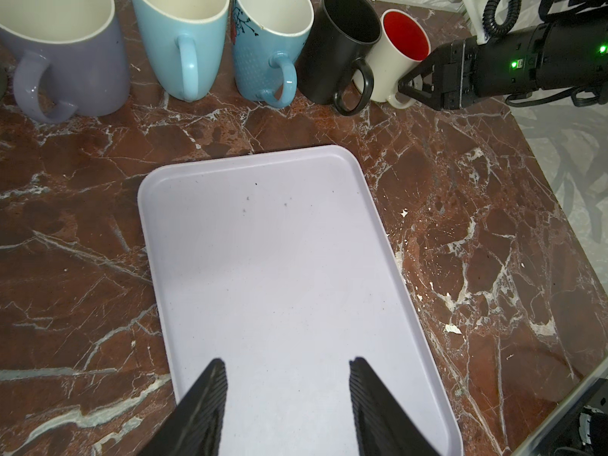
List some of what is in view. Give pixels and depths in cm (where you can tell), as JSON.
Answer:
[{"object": "mug", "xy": [404, 51]}, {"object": "lavender tray", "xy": [260, 244], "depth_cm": 28.2}]

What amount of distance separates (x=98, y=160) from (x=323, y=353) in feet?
0.972

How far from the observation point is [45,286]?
0.663 feet

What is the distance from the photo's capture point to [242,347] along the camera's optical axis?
0.807 feet

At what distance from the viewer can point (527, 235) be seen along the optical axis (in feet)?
1.568

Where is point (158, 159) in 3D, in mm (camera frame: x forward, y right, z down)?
(266, -157, -69)

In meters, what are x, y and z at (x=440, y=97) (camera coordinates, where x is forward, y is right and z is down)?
(0.322, 0.166, -0.148)

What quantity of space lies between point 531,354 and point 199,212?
0.503m

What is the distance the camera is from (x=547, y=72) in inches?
9.98

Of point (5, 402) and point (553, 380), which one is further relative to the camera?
point (553, 380)

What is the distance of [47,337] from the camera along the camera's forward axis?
0.638ft

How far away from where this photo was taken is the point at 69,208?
223mm

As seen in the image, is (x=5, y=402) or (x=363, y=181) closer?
(x=5, y=402)

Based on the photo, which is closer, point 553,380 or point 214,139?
point 214,139

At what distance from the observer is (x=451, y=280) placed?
1.245 ft

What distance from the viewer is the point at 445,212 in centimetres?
41.5

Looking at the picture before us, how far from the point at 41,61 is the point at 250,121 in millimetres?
194

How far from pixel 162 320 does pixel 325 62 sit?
12.74 inches
